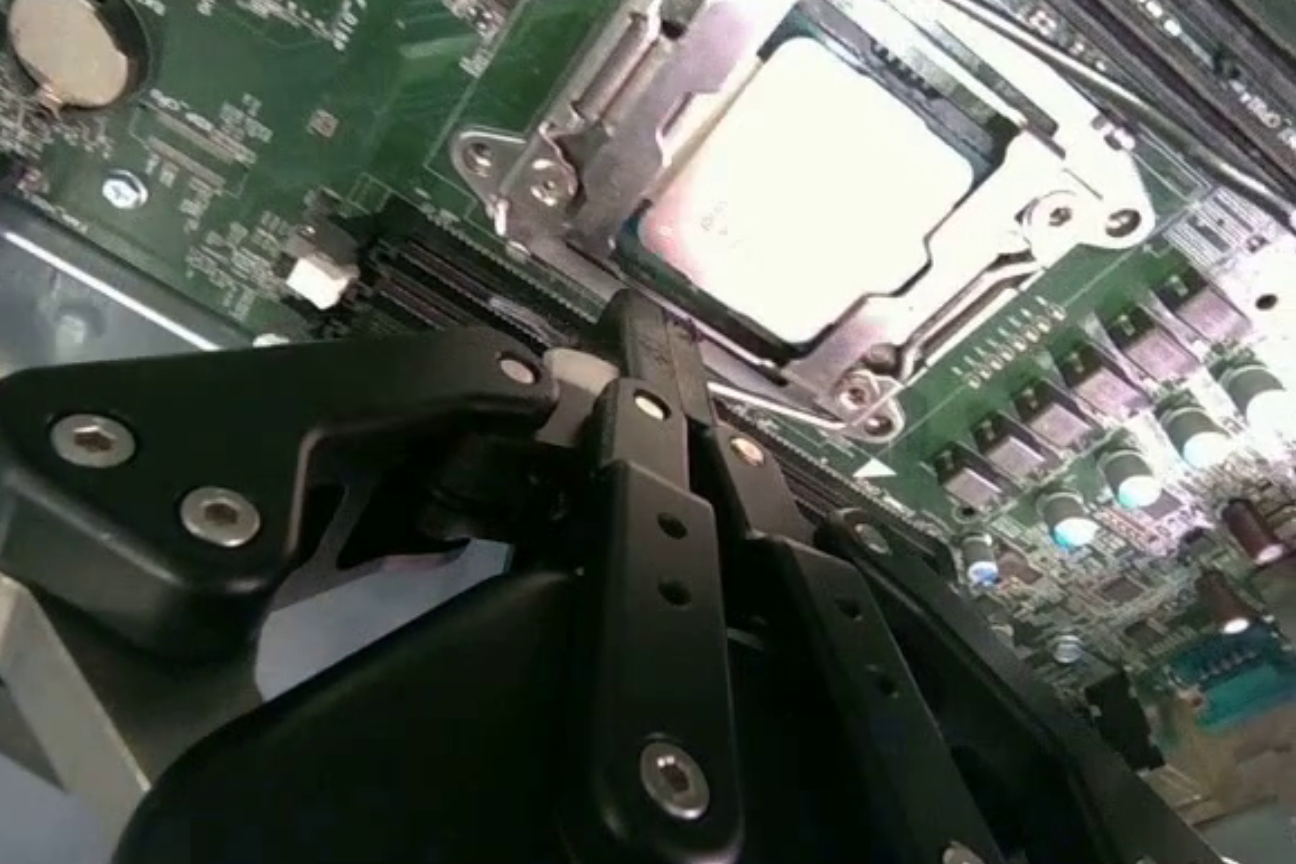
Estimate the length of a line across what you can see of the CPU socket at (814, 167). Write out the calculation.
Actual size: about 6.5 cm
Opposite edges: (705, 332), (926, 0)
Size in the image = sqrt((926 - 705)^2 + (332 - 0)^2) = 399 px
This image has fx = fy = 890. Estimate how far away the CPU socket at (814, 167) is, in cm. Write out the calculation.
Distance = focal length * actual size / size in the image = 890 * 6.5 / 399 = 14.5 cm
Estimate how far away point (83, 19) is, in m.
0.143
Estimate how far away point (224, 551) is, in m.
0.068
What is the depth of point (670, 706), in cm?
6.9
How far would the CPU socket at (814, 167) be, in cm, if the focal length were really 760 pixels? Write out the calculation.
Distance = focal length * actual size / size in the image = 760 * 6.5 / 399 = 12.4 cm
